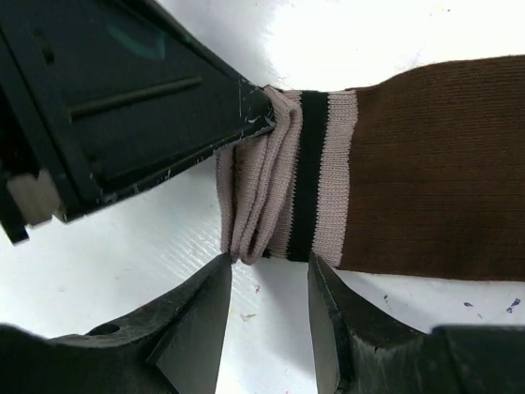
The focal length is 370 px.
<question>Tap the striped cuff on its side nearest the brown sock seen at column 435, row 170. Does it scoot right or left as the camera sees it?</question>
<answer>Left.</answer>
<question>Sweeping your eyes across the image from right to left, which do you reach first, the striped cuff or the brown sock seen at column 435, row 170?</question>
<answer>The brown sock.</answer>
